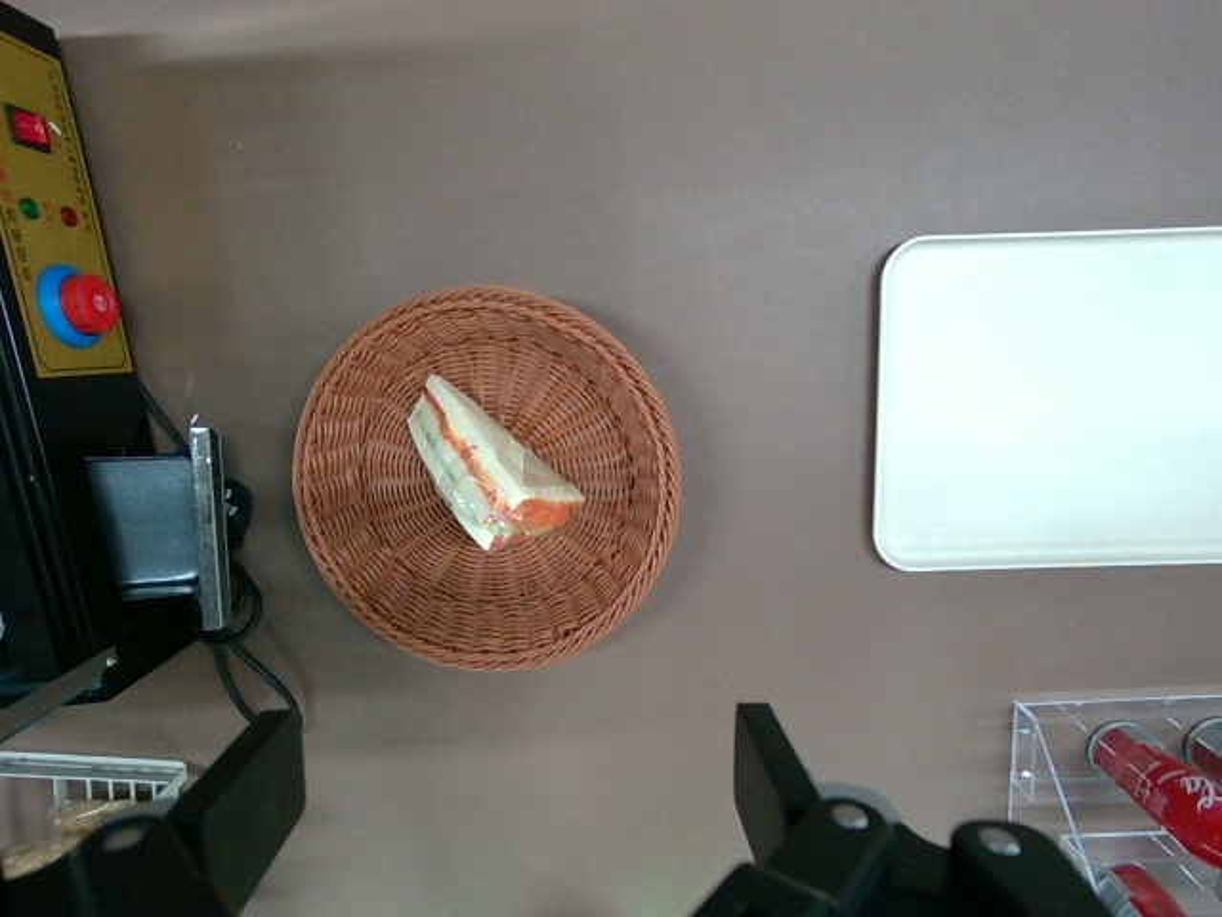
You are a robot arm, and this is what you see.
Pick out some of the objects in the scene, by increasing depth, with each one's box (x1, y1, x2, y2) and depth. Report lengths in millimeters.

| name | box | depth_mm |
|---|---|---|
| wrapped sandwich | [409, 374, 584, 550] | 487 |
| black control box | [0, 4, 195, 705] | 518 |
| white tray | [874, 227, 1222, 569] | 590 |
| wicker basket | [294, 287, 682, 669] | 606 |
| clear plastic bin | [1008, 693, 1222, 917] | 655 |
| white plastic basket | [0, 753, 187, 810] | 662 |

